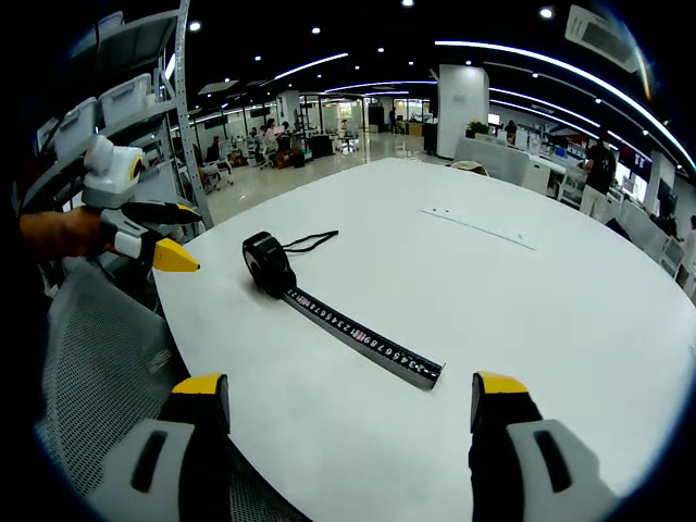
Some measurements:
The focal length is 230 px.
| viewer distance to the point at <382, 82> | 4.899 m |
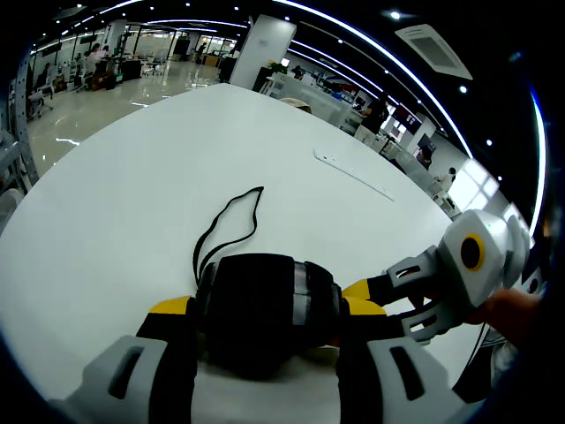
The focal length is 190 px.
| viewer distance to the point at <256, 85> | 4.128 m |
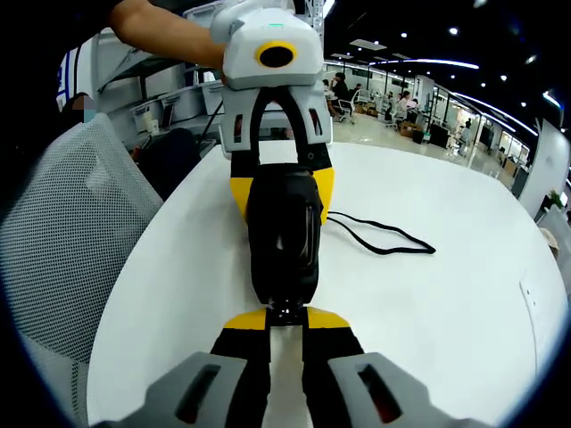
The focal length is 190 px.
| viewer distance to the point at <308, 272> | 0.104 m |
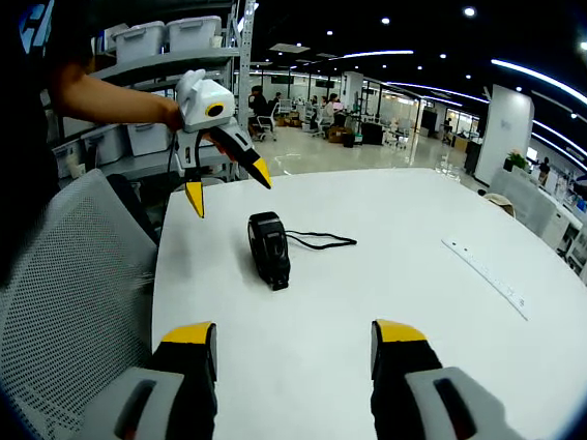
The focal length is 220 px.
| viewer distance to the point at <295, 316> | 0.269 m |
